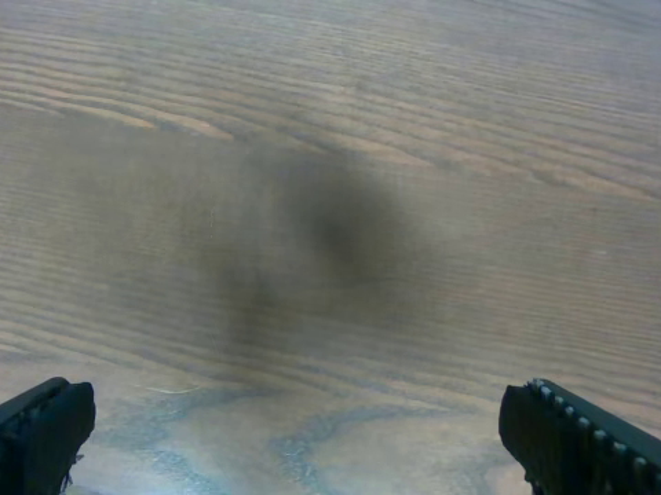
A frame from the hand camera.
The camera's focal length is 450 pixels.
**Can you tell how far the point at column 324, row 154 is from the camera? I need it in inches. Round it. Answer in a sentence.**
From where the picture was taken, the point at column 324, row 154 is about 14 inches away.

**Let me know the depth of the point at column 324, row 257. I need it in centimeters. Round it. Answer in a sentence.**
The z-distance from the camera to the point at column 324, row 257 is 32 centimeters.

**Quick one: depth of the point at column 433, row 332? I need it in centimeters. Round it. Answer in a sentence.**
In camera coordinates, the point at column 433, row 332 has a depth of 31 centimeters.

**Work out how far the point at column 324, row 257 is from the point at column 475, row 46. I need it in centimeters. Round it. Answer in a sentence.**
The distance of the point at column 324, row 257 from the point at column 475, row 46 is about 25 centimeters.

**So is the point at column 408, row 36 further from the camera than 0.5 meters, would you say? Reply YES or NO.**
NO.

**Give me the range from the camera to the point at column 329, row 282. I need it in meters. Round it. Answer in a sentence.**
The range from the camera to the point at column 329, row 282 is 0.31 meters.

